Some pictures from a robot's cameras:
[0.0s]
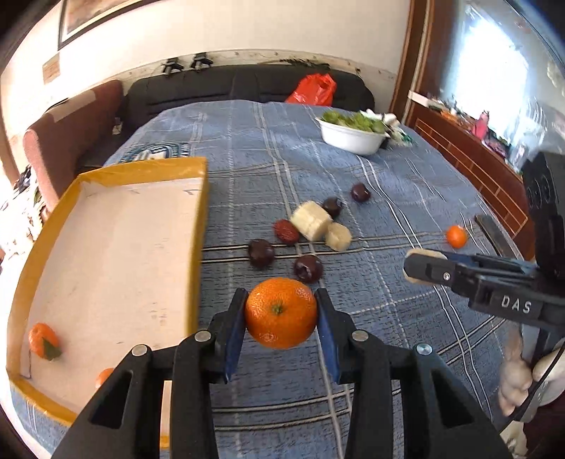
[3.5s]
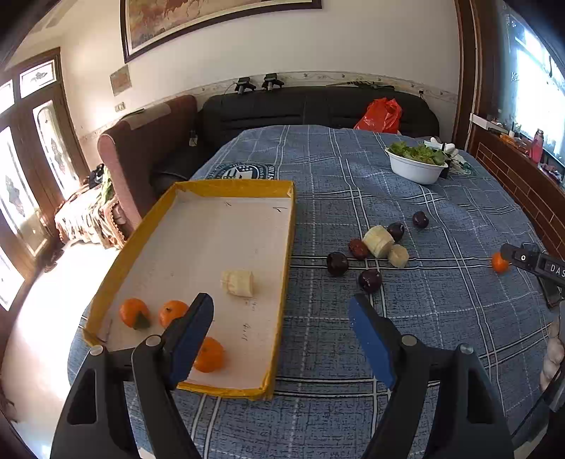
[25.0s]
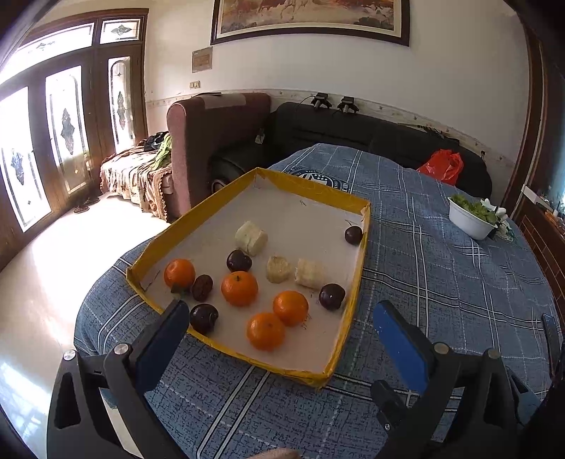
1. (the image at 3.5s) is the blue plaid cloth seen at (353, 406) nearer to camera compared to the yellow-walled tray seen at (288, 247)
yes
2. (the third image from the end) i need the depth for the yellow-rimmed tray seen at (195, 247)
around 7.1 inches
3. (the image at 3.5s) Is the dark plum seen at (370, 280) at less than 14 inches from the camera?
yes
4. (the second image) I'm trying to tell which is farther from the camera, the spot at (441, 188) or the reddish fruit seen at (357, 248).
the spot at (441, 188)
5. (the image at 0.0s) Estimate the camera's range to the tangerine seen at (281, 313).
around 3.7 inches
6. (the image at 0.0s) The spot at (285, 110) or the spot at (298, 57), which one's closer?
the spot at (285, 110)
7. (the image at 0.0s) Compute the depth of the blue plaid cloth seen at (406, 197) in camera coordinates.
around 12.7 inches
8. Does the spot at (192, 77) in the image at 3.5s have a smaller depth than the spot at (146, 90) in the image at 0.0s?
no
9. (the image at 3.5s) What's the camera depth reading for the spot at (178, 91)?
around 59.8 inches
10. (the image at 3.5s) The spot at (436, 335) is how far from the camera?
around 7.0 inches
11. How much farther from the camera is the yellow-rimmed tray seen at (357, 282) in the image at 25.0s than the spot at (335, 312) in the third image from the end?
4.7 inches
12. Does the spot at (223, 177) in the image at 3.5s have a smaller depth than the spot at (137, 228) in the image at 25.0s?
yes
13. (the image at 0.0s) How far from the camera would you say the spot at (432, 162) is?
around 17.3 inches
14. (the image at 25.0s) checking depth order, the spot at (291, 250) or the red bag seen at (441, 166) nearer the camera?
the spot at (291, 250)
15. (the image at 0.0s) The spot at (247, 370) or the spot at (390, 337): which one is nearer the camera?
the spot at (247, 370)
